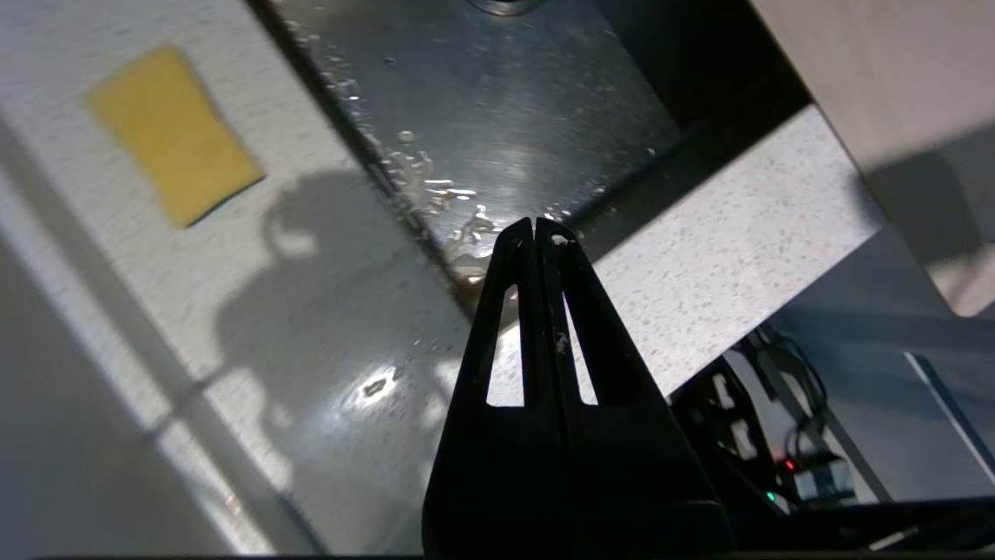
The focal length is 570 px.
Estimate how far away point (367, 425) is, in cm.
36.7
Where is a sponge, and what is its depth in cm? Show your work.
Location: (172, 135)
Endpoints: (125, 65), (219, 204)
Span in the image = sqrt((219 - 125)**2 + (204 - 65)**2) = 168 px
True span ~ 10.2 cm
Distance from the camera = focal length * true span / span in the image = 570 * 10.2 / 168 = 34.6 cm
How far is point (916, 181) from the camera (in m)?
0.405
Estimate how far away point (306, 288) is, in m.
0.358
